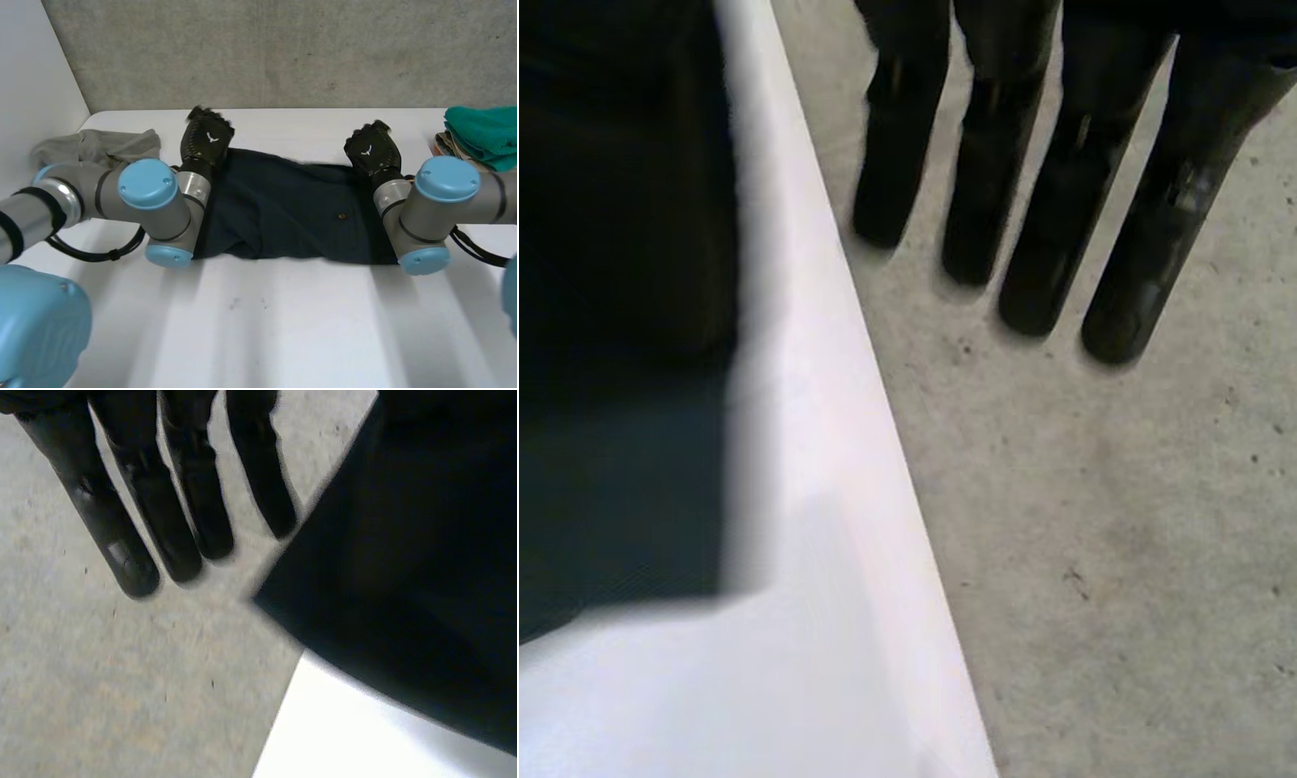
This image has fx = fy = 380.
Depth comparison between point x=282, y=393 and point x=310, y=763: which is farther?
Point x=282, y=393
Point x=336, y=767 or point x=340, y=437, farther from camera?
Point x=340, y=437
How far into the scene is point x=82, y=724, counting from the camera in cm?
~47.3 cm
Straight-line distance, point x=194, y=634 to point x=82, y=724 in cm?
~18.8 cm
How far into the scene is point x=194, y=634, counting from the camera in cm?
~51.2 cm
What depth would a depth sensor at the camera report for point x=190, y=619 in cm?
~51.3 cm
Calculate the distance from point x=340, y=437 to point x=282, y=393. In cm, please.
~10.8 cm
